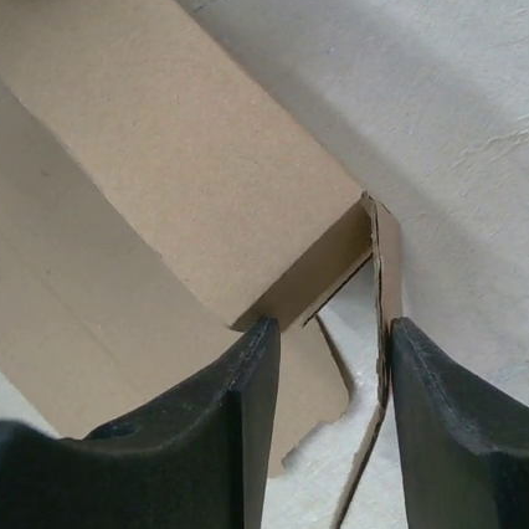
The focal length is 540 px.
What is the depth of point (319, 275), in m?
0.150
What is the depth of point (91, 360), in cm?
26.4
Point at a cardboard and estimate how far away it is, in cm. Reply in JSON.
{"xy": [214, 173], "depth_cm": 13.6}
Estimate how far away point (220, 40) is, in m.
0.231
